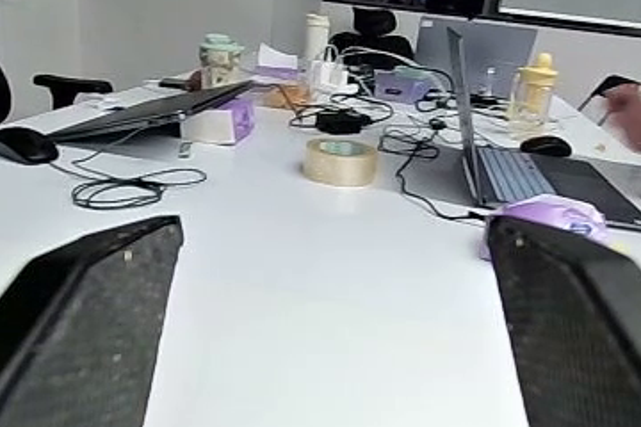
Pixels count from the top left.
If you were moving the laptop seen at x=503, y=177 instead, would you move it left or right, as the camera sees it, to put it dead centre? left
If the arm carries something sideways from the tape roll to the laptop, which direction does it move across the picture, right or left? right
